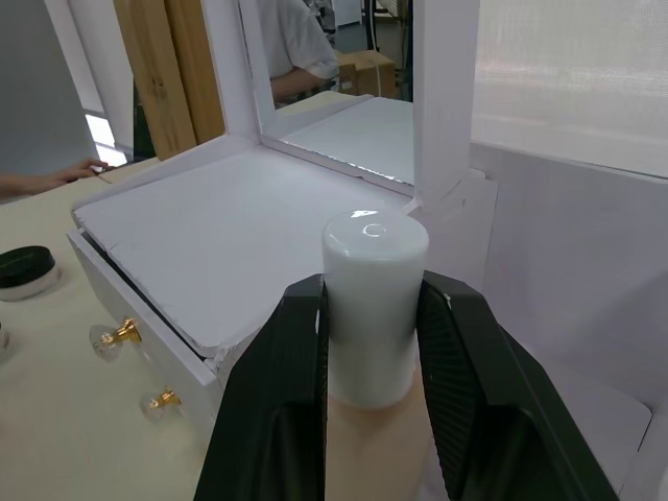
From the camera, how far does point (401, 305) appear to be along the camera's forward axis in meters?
0.09

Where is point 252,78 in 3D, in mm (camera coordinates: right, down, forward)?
(-54, -110, 272)

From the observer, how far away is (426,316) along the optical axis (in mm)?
87

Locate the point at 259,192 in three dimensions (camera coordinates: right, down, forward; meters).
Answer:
(-0.041, -0.029, 0.229)

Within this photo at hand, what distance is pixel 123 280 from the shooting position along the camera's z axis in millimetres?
193

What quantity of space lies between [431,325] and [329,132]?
21.7 centimetres

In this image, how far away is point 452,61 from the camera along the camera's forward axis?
0.509 ft

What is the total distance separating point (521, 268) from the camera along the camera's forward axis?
8.88 inches

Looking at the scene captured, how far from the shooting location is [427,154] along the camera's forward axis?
17.0 cm

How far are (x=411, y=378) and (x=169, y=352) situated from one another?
9.2 centimetres

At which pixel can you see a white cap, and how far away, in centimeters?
[374,297], 8.5 centimeters

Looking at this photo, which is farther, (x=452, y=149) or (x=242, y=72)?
(x=242, y=72)

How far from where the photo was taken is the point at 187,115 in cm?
51.6

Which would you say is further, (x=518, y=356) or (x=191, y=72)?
(x=191, y=72)

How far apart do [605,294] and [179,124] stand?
1.698 feet

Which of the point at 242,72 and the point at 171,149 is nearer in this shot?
the point at 242,72

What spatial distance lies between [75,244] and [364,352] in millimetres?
190

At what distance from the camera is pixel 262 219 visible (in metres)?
0.20
